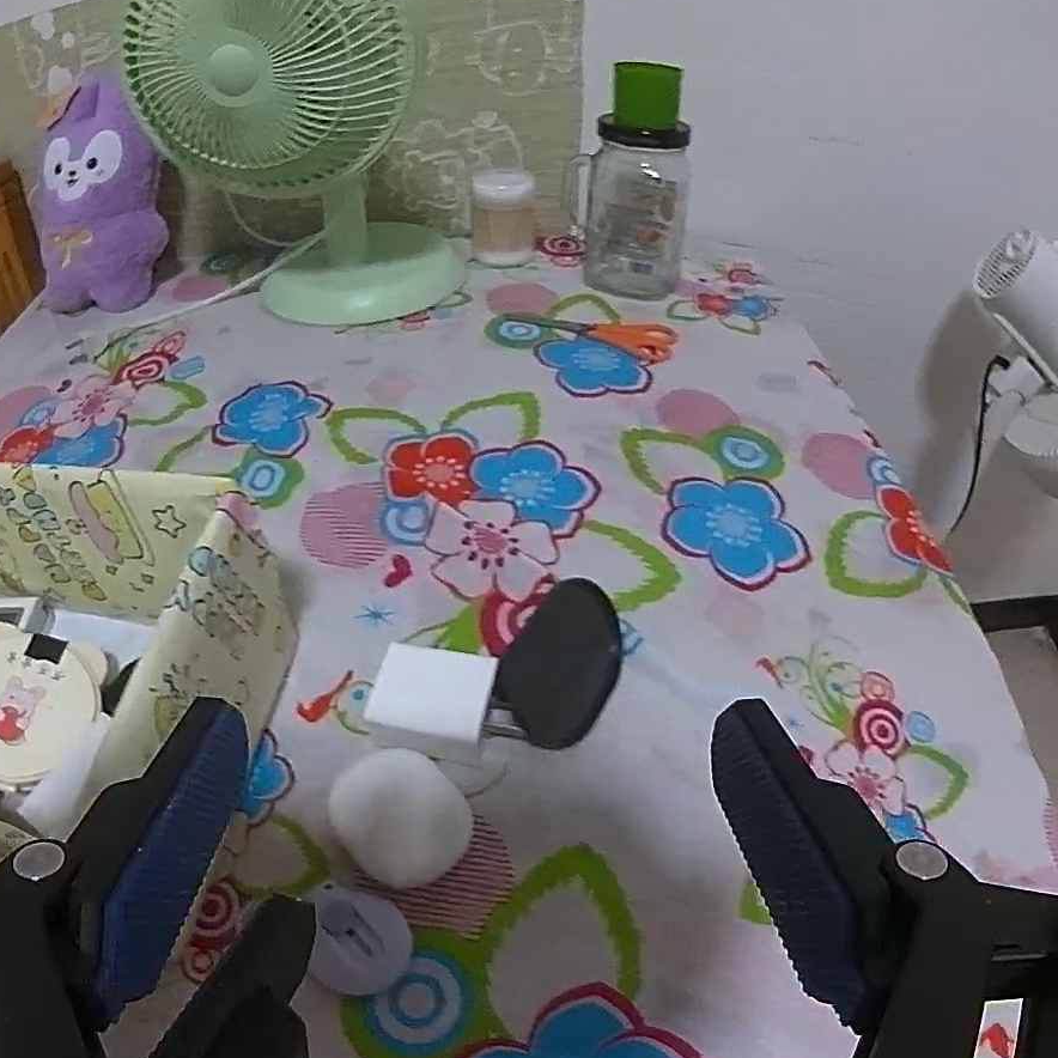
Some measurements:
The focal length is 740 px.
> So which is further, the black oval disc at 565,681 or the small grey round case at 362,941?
the black oval disc
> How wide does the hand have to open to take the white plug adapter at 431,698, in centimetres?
approximately 4.7 centimetres
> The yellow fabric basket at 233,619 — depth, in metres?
approximately 0.256 metres
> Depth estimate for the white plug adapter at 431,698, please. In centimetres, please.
approximately 28.2 centimetres
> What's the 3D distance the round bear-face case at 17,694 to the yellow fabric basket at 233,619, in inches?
approximately 4.6 inches
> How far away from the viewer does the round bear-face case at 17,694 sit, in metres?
approximately 0.265 metres
